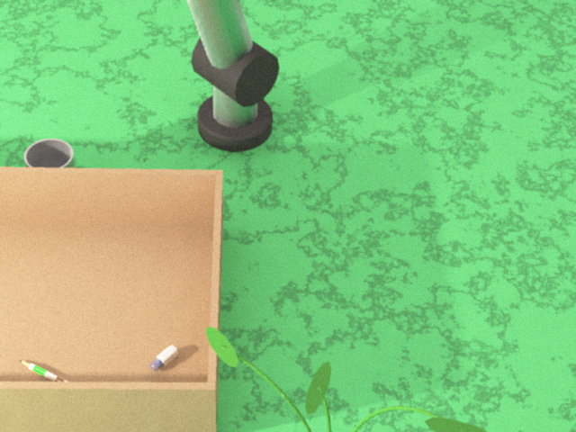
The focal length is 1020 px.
Say the depth of the plug at (164, 358). Roughly is fine.
1.4m.
what depth is pixel (7, 254) at
Roughly is fine.
1.6m.
Work out how far pixel (150, 175) is from the camera's viewpoint. Roughly is fine.
1.6m.
How much is the distance from the plug at (164, 358) to pixel (147, 303)? Roughly is fine.
0.1m.
